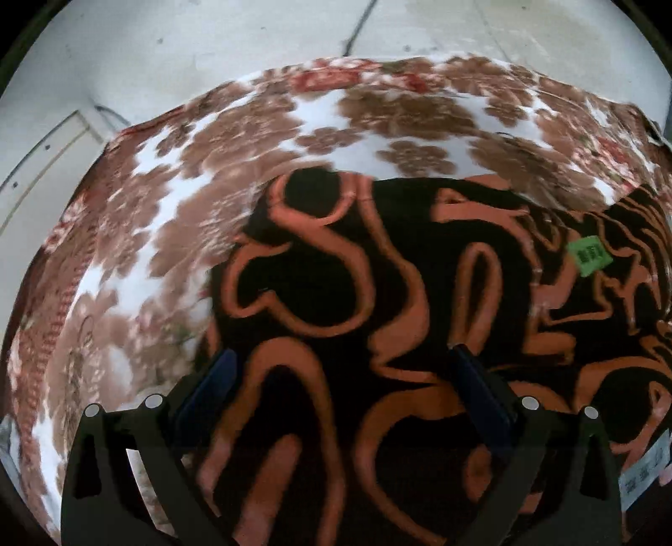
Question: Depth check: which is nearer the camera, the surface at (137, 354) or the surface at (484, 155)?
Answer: the surface at (137, 354)

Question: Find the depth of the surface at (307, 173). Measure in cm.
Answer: 15.8 cm

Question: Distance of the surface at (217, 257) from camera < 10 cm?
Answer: no

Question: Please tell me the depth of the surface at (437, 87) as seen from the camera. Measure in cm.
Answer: 35.8 cm

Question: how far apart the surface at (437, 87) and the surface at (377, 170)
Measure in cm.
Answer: 30.6 cm

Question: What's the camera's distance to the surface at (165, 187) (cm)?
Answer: 28.7 cm

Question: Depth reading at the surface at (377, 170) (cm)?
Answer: 24.4 cm

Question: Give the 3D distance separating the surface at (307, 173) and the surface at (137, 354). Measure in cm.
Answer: 19.7 cm

